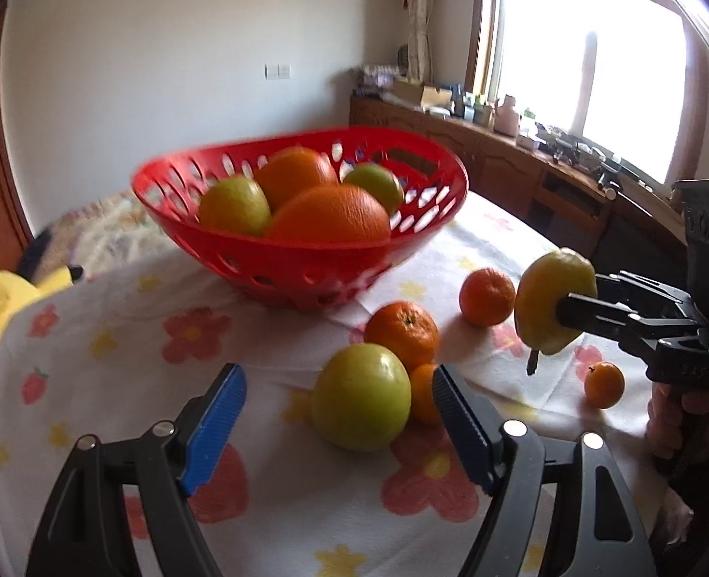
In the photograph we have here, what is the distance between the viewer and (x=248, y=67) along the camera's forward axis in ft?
4.592

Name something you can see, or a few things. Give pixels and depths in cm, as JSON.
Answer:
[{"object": "green apple", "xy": [361, 397], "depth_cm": 12.2}, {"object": "red basket", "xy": [295, 264], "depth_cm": 12.8}, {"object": "larger tangerine", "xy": [404, 329], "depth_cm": 15.9}]

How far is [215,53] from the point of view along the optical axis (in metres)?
1.223

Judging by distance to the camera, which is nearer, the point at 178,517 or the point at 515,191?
the point at 178,517

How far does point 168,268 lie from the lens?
232 mm

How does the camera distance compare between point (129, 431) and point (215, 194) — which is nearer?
point (129, 431)

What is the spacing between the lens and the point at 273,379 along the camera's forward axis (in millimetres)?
168

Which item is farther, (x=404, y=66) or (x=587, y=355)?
(x=404, y=66)

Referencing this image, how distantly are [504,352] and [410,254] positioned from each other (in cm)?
11.2

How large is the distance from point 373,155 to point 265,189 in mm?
126

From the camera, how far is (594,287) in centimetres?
13.5

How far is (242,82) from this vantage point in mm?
1453

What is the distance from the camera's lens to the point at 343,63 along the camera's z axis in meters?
1.684

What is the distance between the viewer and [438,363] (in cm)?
18.8

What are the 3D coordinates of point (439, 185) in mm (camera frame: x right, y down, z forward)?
(70, -84, 227)

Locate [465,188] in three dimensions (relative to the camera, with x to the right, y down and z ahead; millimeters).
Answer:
(75, -67, 182)

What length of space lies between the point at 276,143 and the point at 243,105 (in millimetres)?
1761

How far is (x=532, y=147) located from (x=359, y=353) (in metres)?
1.445
